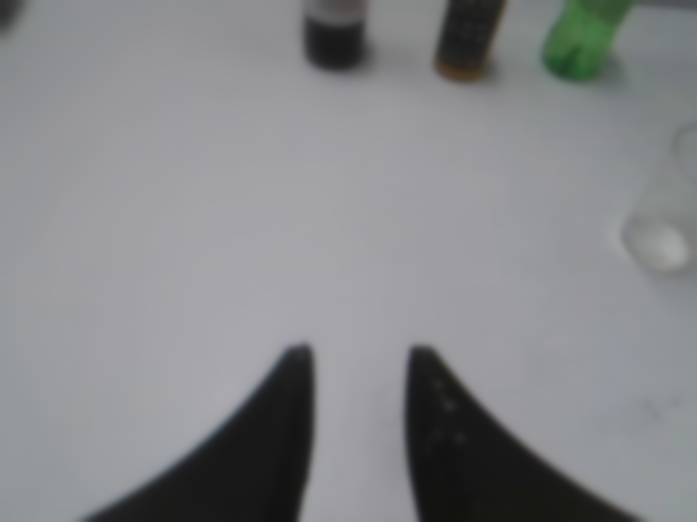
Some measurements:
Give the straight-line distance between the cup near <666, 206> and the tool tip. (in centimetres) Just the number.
35.6
